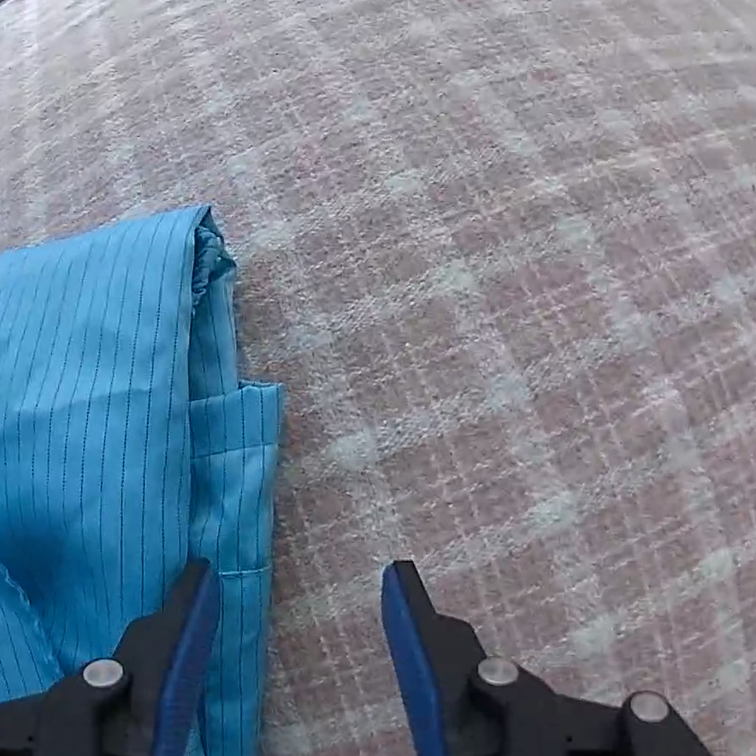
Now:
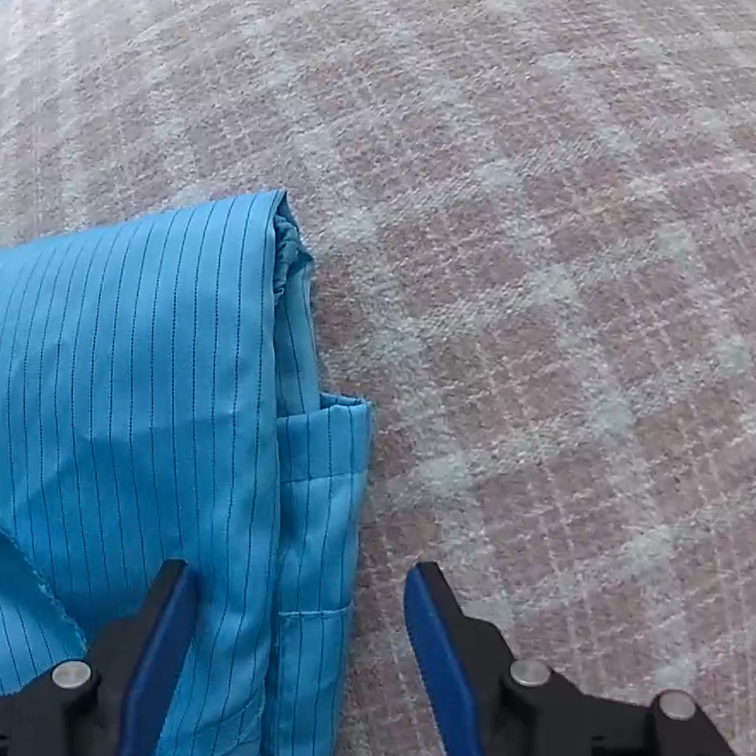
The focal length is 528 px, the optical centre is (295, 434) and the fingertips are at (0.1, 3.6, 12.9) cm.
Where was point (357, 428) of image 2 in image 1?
[267, 406]
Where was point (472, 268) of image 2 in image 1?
[379, 267]
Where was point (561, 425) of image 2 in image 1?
[461, 402]
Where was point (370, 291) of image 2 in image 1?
[288, 291]
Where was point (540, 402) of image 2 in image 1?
[440, 382]
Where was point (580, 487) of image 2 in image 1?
[481, 458]
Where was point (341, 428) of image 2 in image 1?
[253, 406]
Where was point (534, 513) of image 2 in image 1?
[438, 483]
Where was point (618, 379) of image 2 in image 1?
[516, 359]
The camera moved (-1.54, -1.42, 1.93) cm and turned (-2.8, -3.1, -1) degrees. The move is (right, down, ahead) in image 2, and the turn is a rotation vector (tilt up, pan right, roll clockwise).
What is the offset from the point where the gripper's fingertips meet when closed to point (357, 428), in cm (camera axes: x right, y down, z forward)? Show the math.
Match in image 1: (267, 406)
Lens distortion: small
With the camera's turn undone = (267, 406) rotated by (2.8, 3.1, 1) degrees = (296, 380)
Shift in x = 296 − 357 = -61 px
Pixels from centre = 296 − 295 = 1 px
Depth = (focal length × move right − pixels from centre × move ahead) / shift = (528 × (-1.54) − 1 × 1.93) / (-61) = (-813.12 − 1.93) / (-61) = -815.05 / (-61) = 13.4 cm
Right of the camera = (x − centre x) × depth / focal length = (357 − 295) × 13.4 / 528 = 1.6 cm
Down from the camera = (y − centre y) × depth / focal length = (428 − 434) × 13.4 / 528 = -0.2 cm
From the fingertips = (right, down, depth) − fingertips = (1.6, -0.2, 13.4) − (0.1, 3.6, 12.9) = (1.5, -3.8, 0.5) cm
Between the fingers? no
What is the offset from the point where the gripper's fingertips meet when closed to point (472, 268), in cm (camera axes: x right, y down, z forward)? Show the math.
Match in image 1: (379, 267)
Lens distortion: too large to triangulate
Estimated depth ≈ 15.2 cm
Right of the camera ≈ 5.5 cm
Down from the camera ≈ -5.2 cm
From the fingertips = (right, down, depth) − fingertips = (5.5, -5.2, 15.2) − (0.1, 3.6, 12.9) = (5.4, -8.8, 2.3) cm
Between the fingers? no
